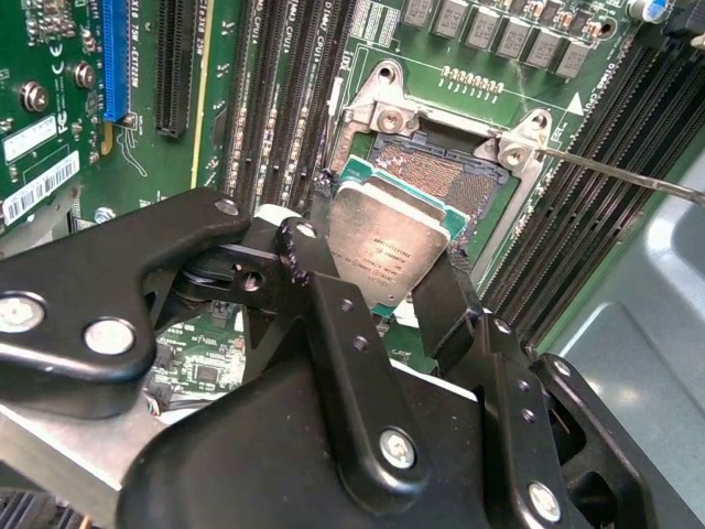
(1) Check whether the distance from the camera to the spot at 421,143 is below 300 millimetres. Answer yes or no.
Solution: Yes
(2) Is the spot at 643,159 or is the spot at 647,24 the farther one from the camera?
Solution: The spot at 643,159
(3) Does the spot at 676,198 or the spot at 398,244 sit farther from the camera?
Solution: The spot at 676,198
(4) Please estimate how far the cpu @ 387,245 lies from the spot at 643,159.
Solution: ~104 millimetres
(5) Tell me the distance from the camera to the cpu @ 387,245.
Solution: ~138 millimetres
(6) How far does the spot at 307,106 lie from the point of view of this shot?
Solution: ~149 millimetres
